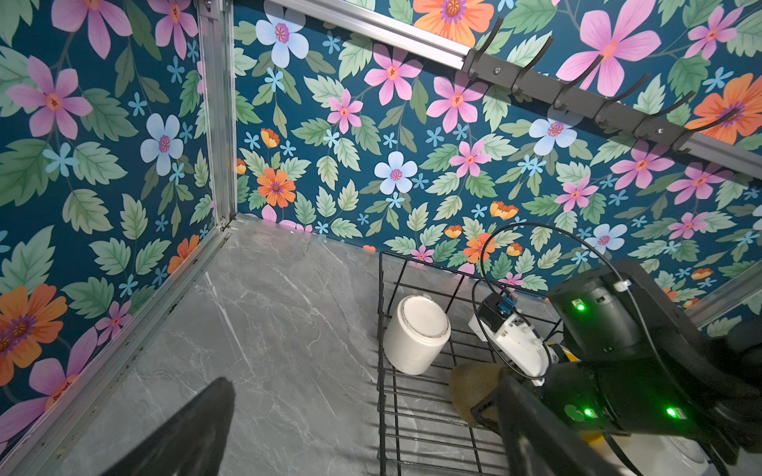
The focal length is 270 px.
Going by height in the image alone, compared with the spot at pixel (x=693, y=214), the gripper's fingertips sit lower.
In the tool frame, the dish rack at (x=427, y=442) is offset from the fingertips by 0.08 m right, 0.30 m down and 0.14 m forward.
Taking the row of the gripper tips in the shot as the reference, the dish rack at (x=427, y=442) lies below it.
